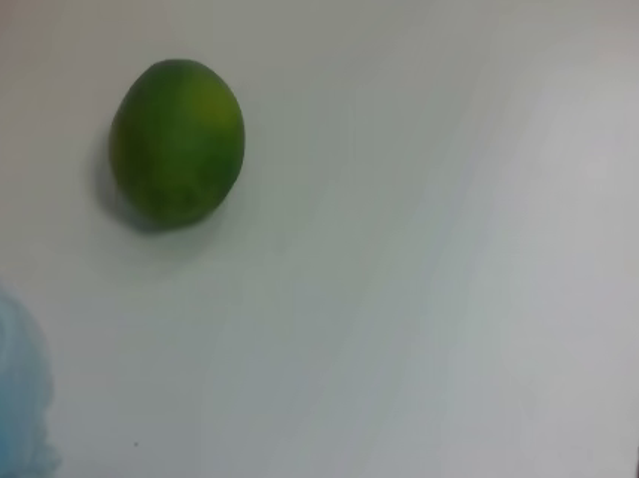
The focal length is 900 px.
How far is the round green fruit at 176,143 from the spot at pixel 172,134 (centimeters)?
0.3 centimeters.
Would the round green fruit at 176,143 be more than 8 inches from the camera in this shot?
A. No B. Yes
B
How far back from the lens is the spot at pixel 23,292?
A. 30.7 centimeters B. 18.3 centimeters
A
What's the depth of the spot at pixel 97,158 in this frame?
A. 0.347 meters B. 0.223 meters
A
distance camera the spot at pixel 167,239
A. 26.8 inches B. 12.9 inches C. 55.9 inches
B
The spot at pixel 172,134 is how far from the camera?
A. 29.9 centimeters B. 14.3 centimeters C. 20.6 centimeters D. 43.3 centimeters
A
